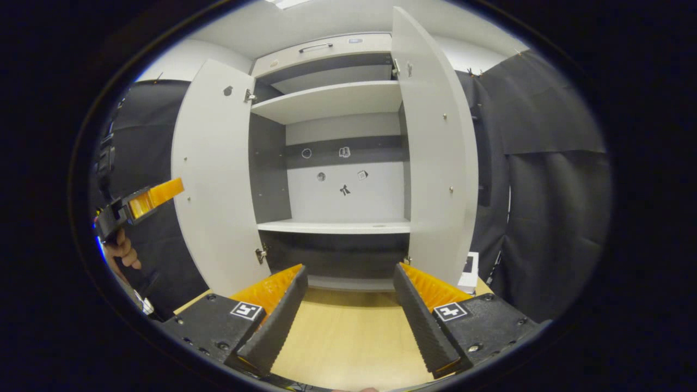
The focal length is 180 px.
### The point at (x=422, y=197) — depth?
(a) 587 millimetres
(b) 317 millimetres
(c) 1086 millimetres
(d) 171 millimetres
(b)

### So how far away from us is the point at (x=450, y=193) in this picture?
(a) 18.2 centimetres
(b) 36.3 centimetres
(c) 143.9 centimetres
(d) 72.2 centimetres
(a)

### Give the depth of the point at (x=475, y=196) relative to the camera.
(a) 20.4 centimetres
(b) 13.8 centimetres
(b)

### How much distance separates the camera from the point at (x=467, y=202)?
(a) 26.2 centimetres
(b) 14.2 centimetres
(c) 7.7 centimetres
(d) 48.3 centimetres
(b)

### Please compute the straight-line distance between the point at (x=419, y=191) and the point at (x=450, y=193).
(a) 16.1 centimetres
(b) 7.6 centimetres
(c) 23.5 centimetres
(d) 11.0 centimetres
(a)

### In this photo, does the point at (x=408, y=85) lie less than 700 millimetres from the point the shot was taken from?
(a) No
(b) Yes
(b)

